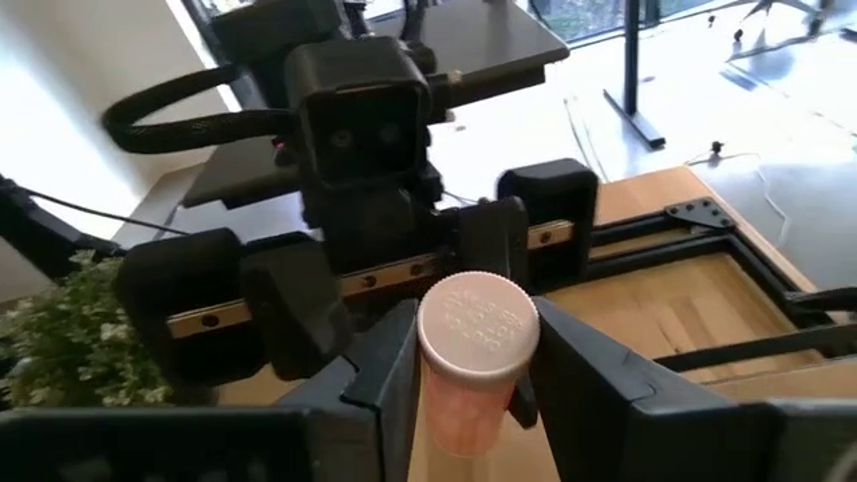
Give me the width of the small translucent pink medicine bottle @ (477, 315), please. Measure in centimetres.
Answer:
around 2.1 cm
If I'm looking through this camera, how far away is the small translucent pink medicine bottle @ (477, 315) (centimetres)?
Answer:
around 9.3 cm
